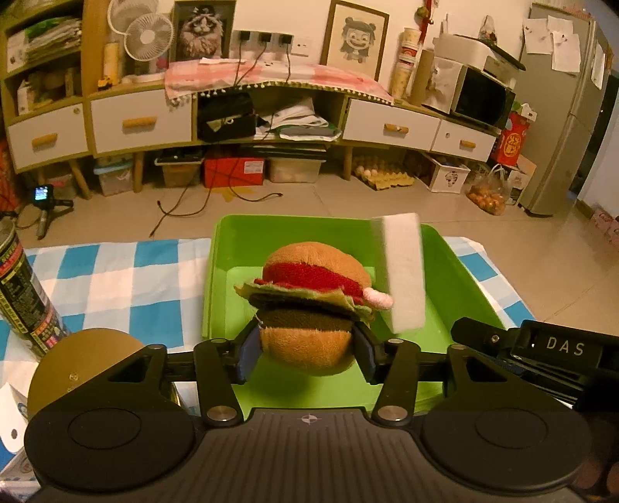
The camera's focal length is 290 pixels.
How much distance separates the camera from the sponge located at <402, 271>?
Its depth is about 22.6 cm.
Which is farther out, the long cabinet located at <139, 124> or the blue-and-white checked cloth located at <116, 279>?
The long cabinet, by depth.
Find which of the plush hamburger located at <310, 306> and the green tray located at <248, 240> lies farther from the camera.
The green tray lies farther out.
Is point <516, 95> in front of point <190, 166>, as seen from the camera?
no
distance camera point <357, 153>
Somewhere near 128.3 cm.
Tell me the distance between the camera and the round brown lid located at <77, 364>.
It's roughly 9.9 cm from the lens.
Now find how far the long cabinet located at <139, 124> is from the round brown lid located at <77, 364>.
Somewhere around 94.6 cm.
